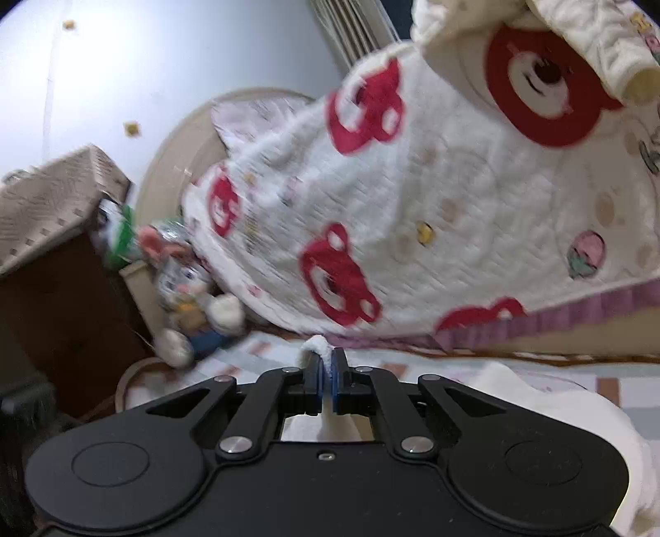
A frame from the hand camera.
**Can you see a pale wall?**
Yep.

**How far away does the spot at (246, 141) sit from the point where this was shot (centimetres)?**
138.3cm.

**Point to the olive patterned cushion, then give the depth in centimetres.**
I can't answer that: there isn't an olive patterned cushion in the photo.

**What is the distance between the spot at (396, 306) and the spot at (132, 471), measured point to point (centimetres)?**
61.5cm.

